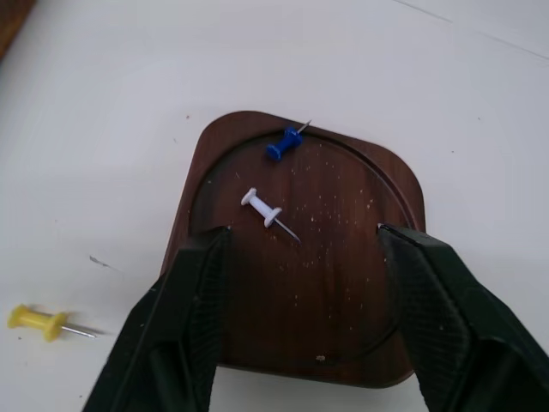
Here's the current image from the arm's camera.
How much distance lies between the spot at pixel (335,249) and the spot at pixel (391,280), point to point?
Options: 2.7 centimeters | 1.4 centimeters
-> 2.7 centimeters
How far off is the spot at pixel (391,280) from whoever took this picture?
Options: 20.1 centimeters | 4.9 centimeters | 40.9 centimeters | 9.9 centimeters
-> 9.9 centimeters
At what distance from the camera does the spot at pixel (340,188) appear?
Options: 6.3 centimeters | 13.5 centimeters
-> 13.5 centimeters
